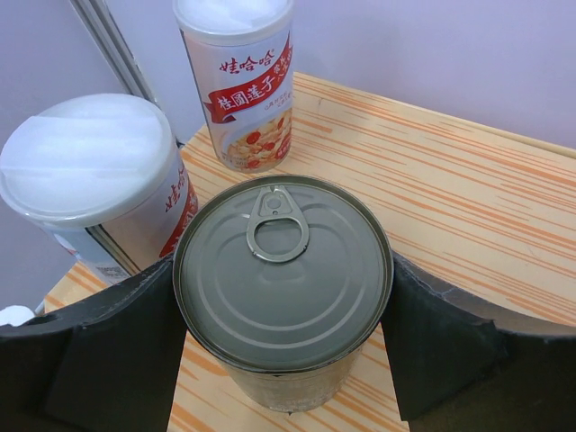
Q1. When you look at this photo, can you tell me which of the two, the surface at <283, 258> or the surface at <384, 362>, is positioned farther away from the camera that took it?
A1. the surface at <384, 362>

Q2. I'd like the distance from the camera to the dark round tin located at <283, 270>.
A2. 0.114 m

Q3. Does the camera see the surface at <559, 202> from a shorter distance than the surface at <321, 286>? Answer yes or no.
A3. no

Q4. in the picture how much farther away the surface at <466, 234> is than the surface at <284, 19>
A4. 0.041 m

